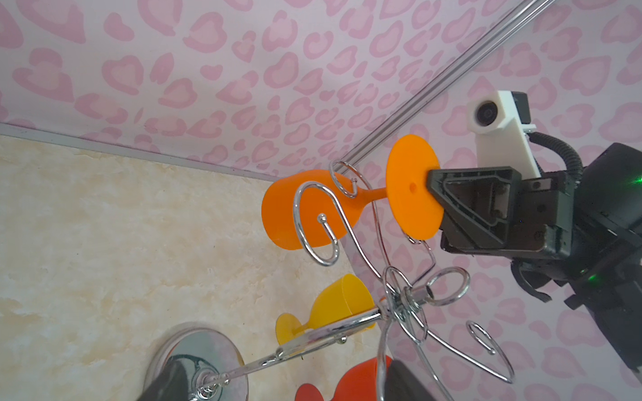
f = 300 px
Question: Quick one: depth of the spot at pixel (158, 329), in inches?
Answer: 15.3 inches

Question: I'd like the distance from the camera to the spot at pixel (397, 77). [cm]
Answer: 73.8 centimetres

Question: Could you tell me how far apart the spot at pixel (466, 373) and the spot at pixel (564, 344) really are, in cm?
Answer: 20.4 centimetres

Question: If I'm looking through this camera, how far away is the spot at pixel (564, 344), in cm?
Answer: 67.0 centimetres

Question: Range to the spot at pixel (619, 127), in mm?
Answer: 653 millimetres

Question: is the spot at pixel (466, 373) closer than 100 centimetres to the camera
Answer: yes

